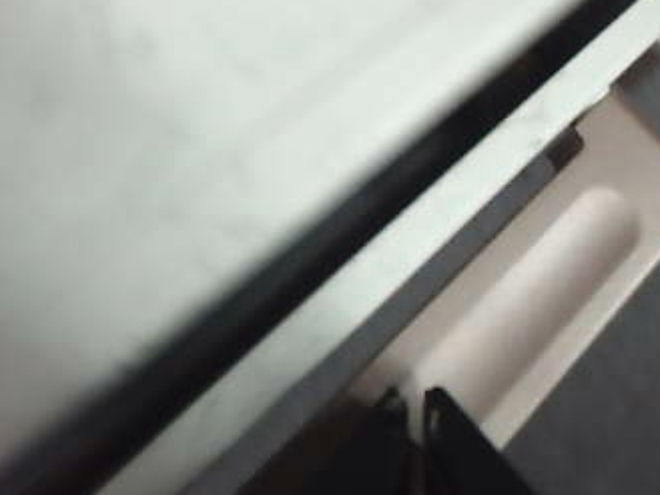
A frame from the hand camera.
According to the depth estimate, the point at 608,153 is 124 mm from the camera.
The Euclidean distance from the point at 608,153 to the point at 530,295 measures 24 mm.
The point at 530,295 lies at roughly 118 mm from the camera.
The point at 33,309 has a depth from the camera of 108 mm.
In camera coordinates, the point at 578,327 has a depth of 119 mm.
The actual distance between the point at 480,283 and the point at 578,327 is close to 15 mm.
